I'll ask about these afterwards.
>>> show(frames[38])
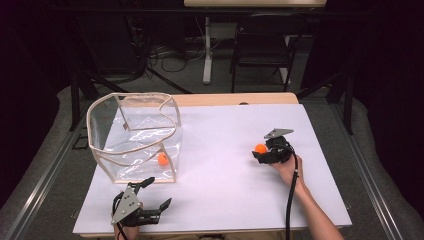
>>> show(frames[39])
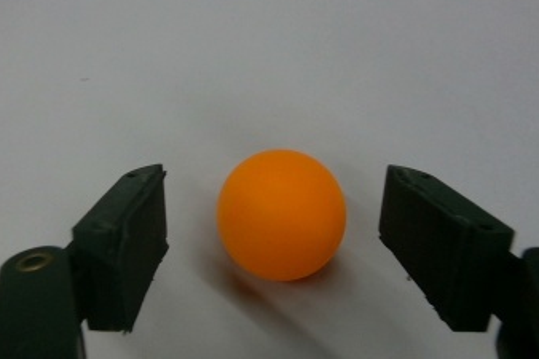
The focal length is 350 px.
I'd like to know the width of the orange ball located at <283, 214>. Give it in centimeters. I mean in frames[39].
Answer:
3.7 cm.
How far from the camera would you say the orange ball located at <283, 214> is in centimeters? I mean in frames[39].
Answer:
9.4 cm.
